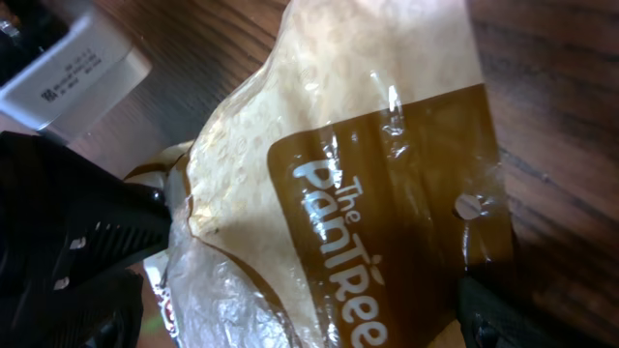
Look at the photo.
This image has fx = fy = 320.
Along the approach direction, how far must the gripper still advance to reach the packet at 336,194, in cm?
~1.5 cm
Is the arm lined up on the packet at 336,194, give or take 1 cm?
no
